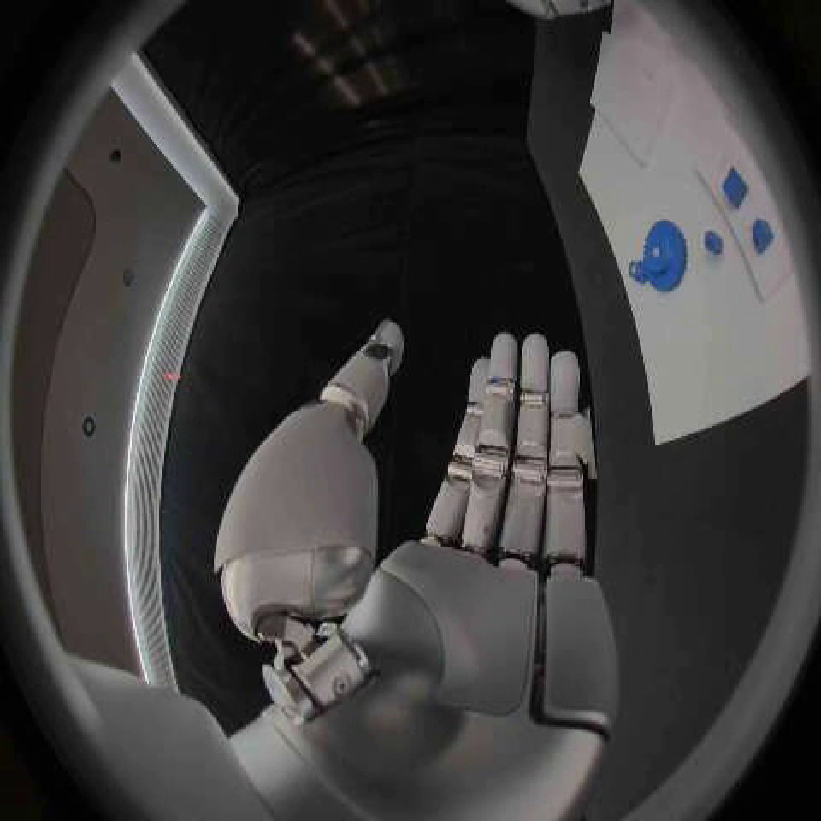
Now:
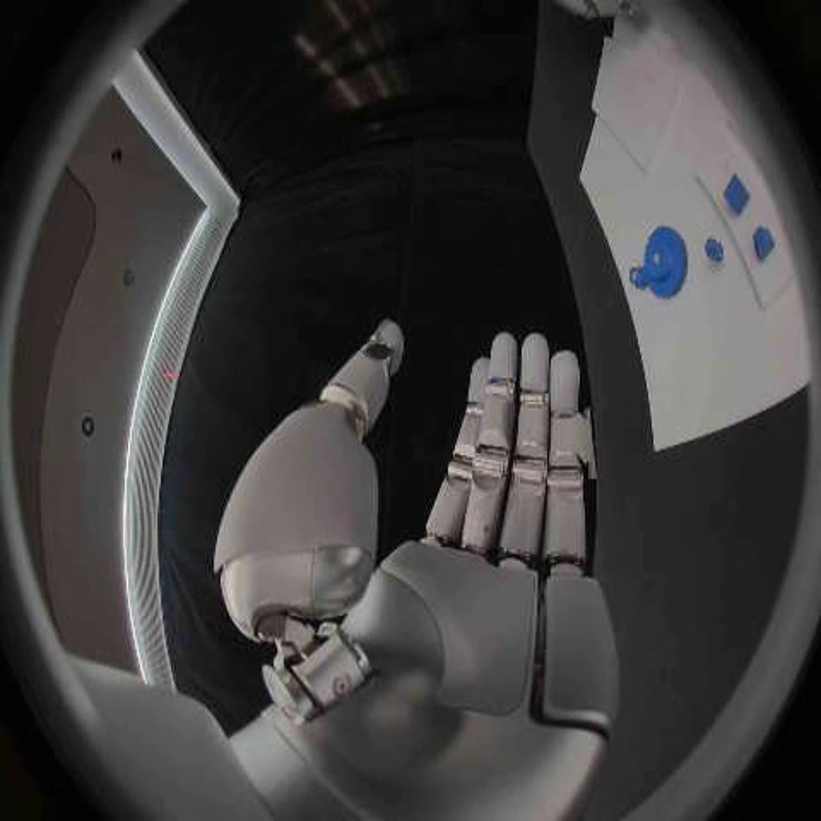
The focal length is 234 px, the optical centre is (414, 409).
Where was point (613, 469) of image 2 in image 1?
[613, 467]
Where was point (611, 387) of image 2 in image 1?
[611, 385]
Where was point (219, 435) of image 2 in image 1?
[220, 435]
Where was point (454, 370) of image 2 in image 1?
[453, 370]
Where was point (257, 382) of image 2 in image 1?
[257, 382]
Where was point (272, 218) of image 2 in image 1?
[272, 217]
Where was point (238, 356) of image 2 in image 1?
[238, 356]
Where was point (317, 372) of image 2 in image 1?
[316, 372]
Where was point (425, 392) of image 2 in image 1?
[424, 391]
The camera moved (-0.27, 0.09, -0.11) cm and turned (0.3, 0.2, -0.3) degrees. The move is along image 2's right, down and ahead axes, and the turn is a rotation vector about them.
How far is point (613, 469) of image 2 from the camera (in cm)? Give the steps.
Match in image 1: (613, 467)
Lens distortion: too large to triangulate
Depth by eye ≈ 27.7 cm
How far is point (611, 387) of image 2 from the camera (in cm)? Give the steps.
Match in image 1: (611, 385)
Lens distortion: too large to triangulate
Depth by eye ≈ 28.5 cm
